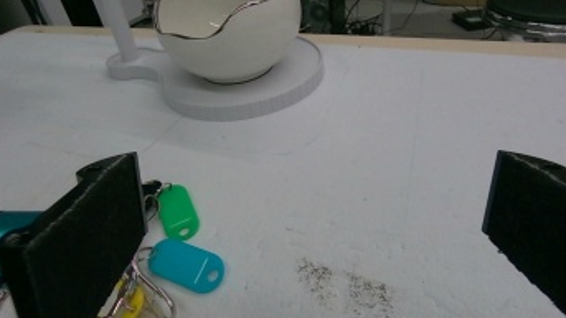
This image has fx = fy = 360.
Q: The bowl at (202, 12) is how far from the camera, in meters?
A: 0.37 m
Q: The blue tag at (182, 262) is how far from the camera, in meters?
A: 0.20 m
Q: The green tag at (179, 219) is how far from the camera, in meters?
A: 0.22 m
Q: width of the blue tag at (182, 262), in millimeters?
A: 20 mm
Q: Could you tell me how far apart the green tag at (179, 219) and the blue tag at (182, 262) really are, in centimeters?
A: 3 cm
